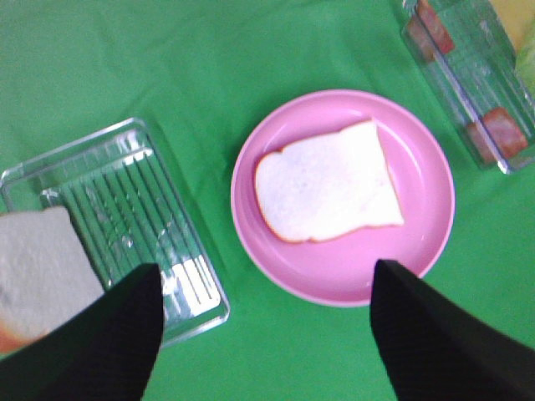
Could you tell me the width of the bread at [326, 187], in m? Approx. 0.128 m
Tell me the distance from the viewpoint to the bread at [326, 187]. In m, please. Approx. 0.393 m
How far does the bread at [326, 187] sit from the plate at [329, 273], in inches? Approx. 3.3 in
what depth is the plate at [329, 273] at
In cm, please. Approx. 40.0 cm
